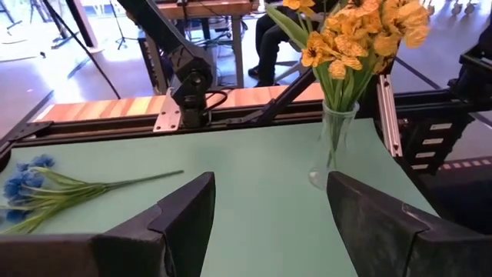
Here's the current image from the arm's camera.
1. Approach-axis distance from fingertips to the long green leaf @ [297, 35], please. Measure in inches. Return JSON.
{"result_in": 6.7}
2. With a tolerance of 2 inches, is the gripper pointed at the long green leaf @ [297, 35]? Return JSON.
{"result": false}
